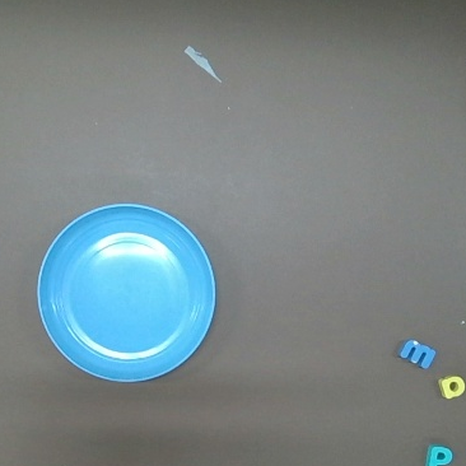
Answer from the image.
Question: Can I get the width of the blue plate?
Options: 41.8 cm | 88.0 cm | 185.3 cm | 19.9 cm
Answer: 19.9 cm

